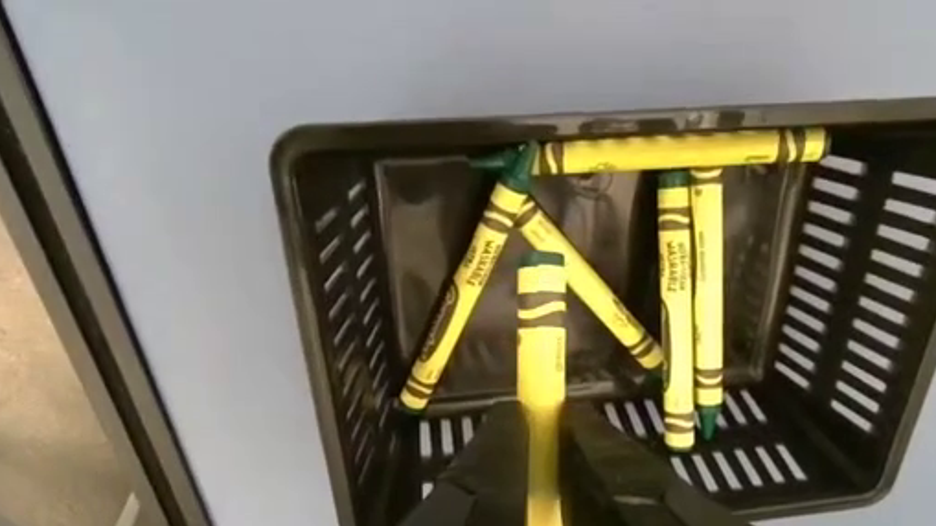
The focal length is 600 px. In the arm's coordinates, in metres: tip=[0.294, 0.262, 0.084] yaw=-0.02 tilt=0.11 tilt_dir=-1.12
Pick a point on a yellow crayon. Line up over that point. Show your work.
Yellow crayon: pixel (541, 269)
Going straight down, the gripper lands at: (516, 273)
Error right in the image: about -0.003 m
Error up in the image: about 0.029 m
Image right, in the arm's axes = (cos(yaw), sin(yaw)) = (cos(-0.02), sin(-0.02)) = (1.000, -0.020)
Image up, in the arm's axes = (-sin(yaw), cos(yaw)) = (0.020, 1.000)
Move = error right * image right + error up * image up = -0.003 * (1.000, -0.020) + 0.029 * (0.020, 1.000) = (-0.002, 0.029) m
Goal = tip + move = (0.294, 0.262) + (-0.002, 0.029) = (0.292, 0.291) m
Distance to move = sqrt((-0.002)^2 + 0.029^2) = 0.029 m
Lined up before the move (within 0.02 m)? 0.029 >= 0.02, so no
